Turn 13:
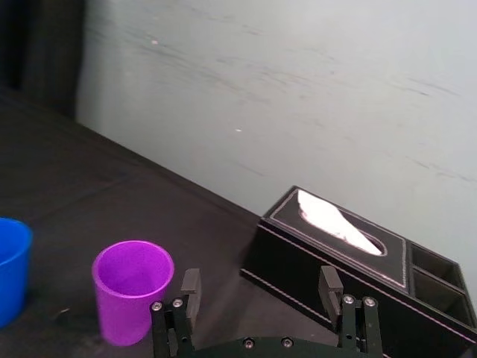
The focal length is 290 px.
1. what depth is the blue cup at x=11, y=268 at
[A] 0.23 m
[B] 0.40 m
[A] 0.23 m
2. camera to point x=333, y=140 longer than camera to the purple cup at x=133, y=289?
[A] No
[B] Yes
[B] Yes
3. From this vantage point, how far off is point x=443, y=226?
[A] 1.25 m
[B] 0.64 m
[B] 0.64 m
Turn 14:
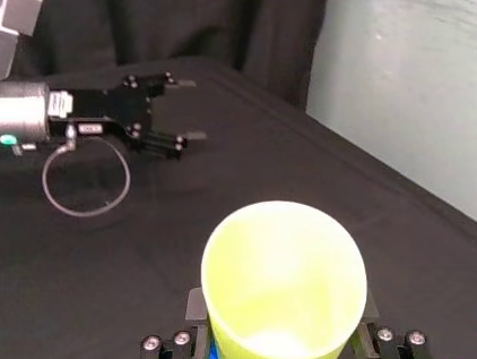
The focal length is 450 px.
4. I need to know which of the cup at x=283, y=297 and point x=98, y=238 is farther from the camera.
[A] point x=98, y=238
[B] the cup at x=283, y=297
[A] point x=98, y=238
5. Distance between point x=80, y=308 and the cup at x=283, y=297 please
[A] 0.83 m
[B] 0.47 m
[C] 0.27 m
[C] 0.27 m
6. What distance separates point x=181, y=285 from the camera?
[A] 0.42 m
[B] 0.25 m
[A] 0.42 m
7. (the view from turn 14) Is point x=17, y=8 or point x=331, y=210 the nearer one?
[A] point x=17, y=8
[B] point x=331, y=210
[A] point x=17, y=8
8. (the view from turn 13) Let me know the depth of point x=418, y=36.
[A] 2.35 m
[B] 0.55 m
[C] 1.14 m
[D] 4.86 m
[B] 0.55 m
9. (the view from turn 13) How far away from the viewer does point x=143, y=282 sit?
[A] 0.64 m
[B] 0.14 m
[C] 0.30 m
[C] 0.30 m
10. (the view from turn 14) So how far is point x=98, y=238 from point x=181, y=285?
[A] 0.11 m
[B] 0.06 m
[A] 0.11 m
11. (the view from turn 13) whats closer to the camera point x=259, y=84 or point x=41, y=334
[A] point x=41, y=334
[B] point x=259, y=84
[A] point x=41, y=334
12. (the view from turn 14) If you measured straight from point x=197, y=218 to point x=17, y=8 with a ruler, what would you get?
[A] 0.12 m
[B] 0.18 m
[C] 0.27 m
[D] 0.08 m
[C] 0.27 m
